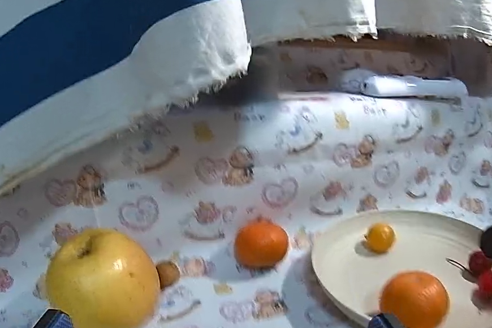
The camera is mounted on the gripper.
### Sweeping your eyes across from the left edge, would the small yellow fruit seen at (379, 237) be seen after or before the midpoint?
After

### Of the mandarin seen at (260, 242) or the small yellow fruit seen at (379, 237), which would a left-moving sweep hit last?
The mandarin

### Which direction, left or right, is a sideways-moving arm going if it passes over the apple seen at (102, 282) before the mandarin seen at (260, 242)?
Right

